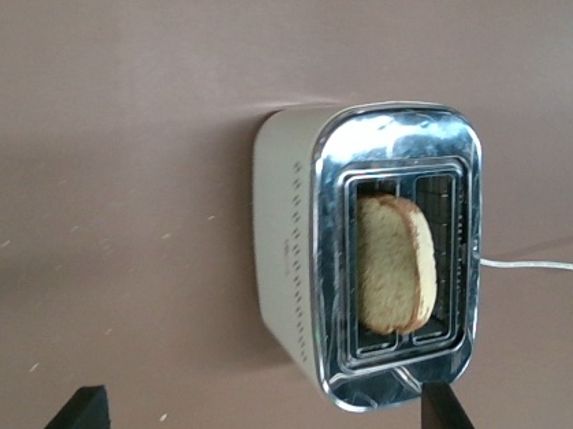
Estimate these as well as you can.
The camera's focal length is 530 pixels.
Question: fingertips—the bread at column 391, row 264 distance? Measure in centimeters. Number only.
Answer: 24.7

